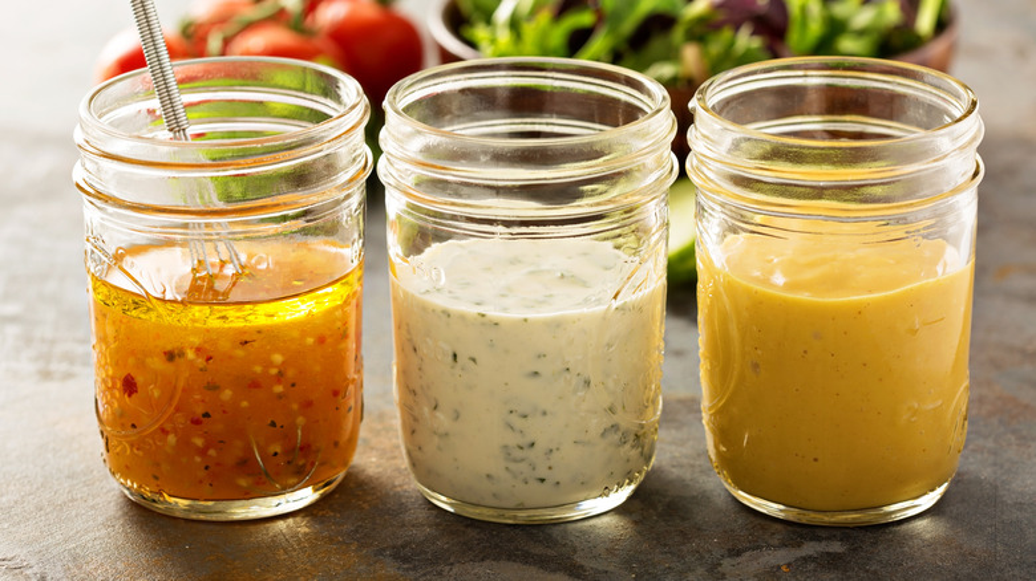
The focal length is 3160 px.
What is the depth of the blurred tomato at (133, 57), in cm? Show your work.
Endpoints: (95, 74), (188, 47)
True size ≈ 3.7 cm
Size in pixels = sqrt((188 - 95)^2 + (74 - 47)^2) = 97 px
Distance from the camera = focal length * true size / size in pixels = 3160 * 3.7 / 97 = 120.5 cm
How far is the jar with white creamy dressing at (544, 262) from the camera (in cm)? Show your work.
Endpoints: (527, 57), (527, 525)
True size ≈ 13.2 cm
Size in pixels = 525 - 57 = 468 px
Distance from the camera = focal length * true size / size in pixels = 3160 * 13.2 / 468 = 89.1 cm
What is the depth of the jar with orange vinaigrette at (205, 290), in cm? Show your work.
Endpoints: (222, 57), (222, 522)
True size ≈ 13.1 cm
Size in pixels = 522 - 57 = 465 px
Distance from the camera = focal length * true size / size in pixels = 3160 * 13.1 / 465 = 89.0 cm
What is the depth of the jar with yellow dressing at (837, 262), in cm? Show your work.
Endpoints: (834, 56), (834, 524)
True size ≈ 13.1 cm
Size in pixels = 524 - 56 = 468 px
Distance from the camera = focal length * true size / size in pixels = 3160 * 13.1 / 468 = 88.5 cm
